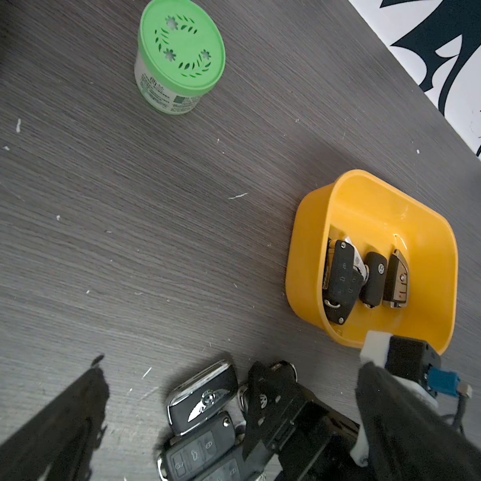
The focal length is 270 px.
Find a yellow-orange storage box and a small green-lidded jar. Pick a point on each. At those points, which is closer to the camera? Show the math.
Yellow-orange storage box: at (308, 233), depth ≈ 27.1 cm
Small green-lidded jar: at (180, 58), depth ≈ 20.7 cm
Compare the depths: 20.7 < 27.1
Closer: small green-lidded jar
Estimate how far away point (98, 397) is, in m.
0.092
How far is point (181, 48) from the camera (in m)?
0.208
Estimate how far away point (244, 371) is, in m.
0.271
